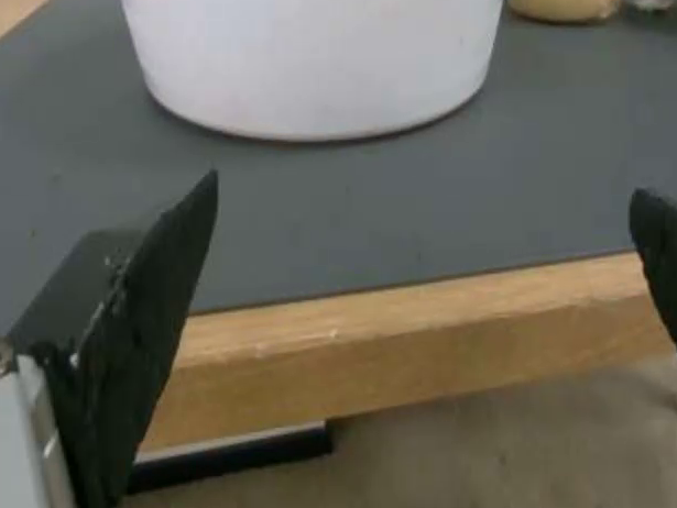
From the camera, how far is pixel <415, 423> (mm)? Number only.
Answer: 1148
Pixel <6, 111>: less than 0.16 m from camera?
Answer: no
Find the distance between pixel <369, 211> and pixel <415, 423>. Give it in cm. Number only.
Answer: 100.4
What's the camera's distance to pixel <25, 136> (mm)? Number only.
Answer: 241
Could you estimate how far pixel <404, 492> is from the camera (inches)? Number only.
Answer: 41.0
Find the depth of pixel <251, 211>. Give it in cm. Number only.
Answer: 19.7
